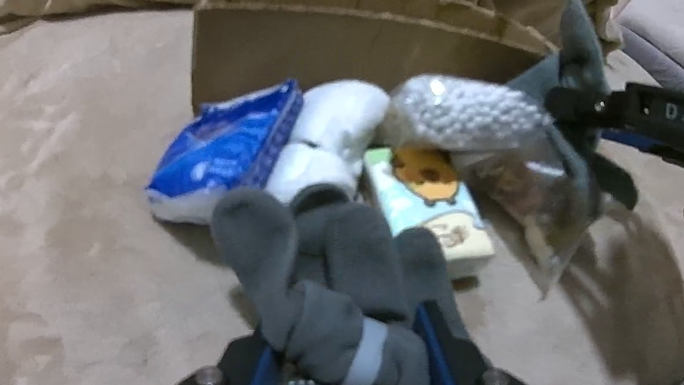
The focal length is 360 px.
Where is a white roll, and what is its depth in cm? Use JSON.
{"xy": [301, 166], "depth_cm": 13.7}
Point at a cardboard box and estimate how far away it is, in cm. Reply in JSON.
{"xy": [259, 34], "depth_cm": 15.7}
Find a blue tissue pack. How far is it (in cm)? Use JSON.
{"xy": [230, 147], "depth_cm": 12.8}
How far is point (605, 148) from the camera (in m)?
0.274
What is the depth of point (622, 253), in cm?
18.7
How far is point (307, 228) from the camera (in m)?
0.114
